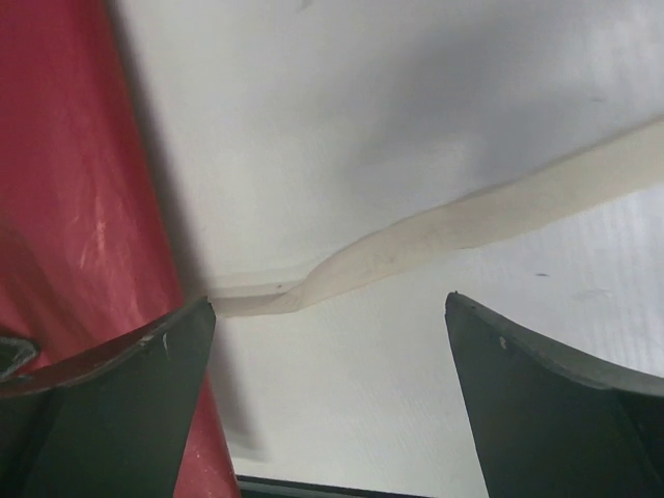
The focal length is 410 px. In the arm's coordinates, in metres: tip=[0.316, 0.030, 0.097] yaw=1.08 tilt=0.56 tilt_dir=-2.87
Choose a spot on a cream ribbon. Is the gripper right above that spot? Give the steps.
Cream ribbon: pixel (620, 166)
Where the gripper would land: (394, 219)
Gap right in the picture ≈ 0.096 m
Gap up in the picture ≈ 0.040 m
Picture right, in the arm's axes = (cos(yaw), sin(yaw)) = (cos(1.08), sin(1.08)) = (0.471, 0.882)
Picture up, in the arm's axes = (-sin(yaw), cos(yaw)) = (-0.882, 0.471)
Move = gap right · picture right + gap up · picture up = 0.096 · (0.471, 0.882) + 0.040 · (-0.882, 0.471) = (0.010, 0.104) m
Target = tip + move = (0.316, 0.030) + (0.010, 0.104) = (0.326, 0.134) m
Length of the move = √(0.010² + 0.104²) = 0.104 m
Lined up (within 0.02 m)? 0.104 ≥ 0.02, so no
